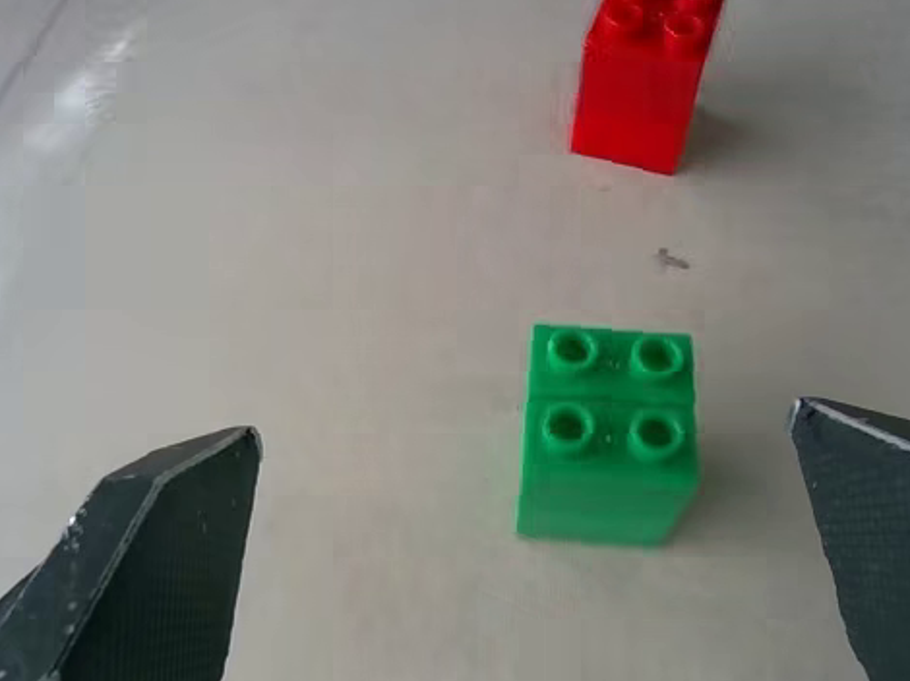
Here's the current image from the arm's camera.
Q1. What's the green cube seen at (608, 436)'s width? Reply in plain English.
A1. The width across the green cube seen at (608, 436) works out to 0.031 m.

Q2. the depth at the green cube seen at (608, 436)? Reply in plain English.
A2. From the viewpoint of this photo, the green cube seen at (608, 436) is 0.139 m away.

